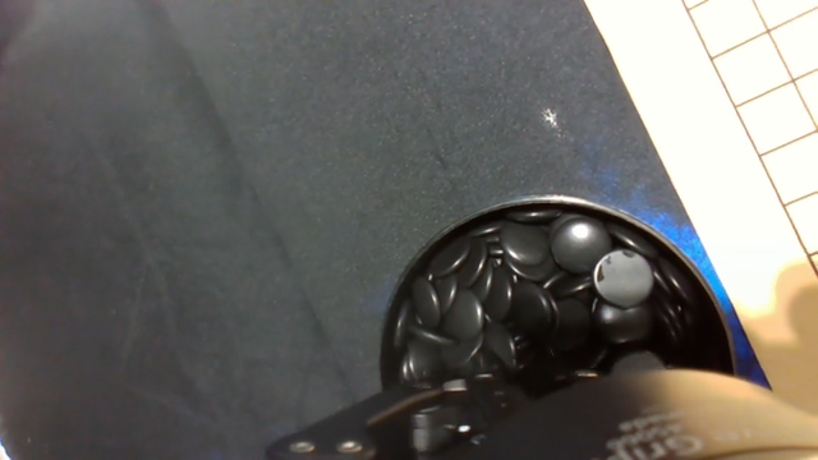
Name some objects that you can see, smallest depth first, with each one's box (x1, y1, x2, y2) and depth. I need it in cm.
- round black bowl: [380, 197, 736, 388]; 20.5 cm
- black go stone: [606, 222, 658, 258]; 21.1 cm
- black go stone: [593, 249, 654, 308]; 21.2 cm
- black go stone: [611, 350, 665, 374]; 21.2 cm
- black go stone: [592, 299, 653, 344]; 21.5 cm
- black go stone: [551, 217, 612, 275]; 21.9 cm
- black go stone: [551, 298, 590, 351]; 22.1 cm
- black go stone: [507, 208, 561, 224]; 22.4 cm
- black go stone: [511, 281, 557, 337]; 22.5 cm
- black go stone: [505, 254, 557, 282]; 22.6 cm
- black go stone: [500, 222, 550, 266]; 22.7 cm
- black go stone: [483, 266, 513, 322]; 22.8 cm
- black go stone: [483, 323, 516, 371]; 22.9 cm
- black go stone: [458, 239, 488, 288]; 23.0 cm
- black go stone: [441, 290, 484, 341]; 23.0 cm
- black go stone: [429, 238, 470, 279]; 23.1 cm
- black go stone: [435, 273, 458, 314]; 23.1 cm
- black go stone: [412, 279, 441, 328]; 23.2 cm
- black go stone: [394, 299, 414, 349]; 23.3 cm
- black go stone: [408, 323, 458, 346]; 23.3 cm

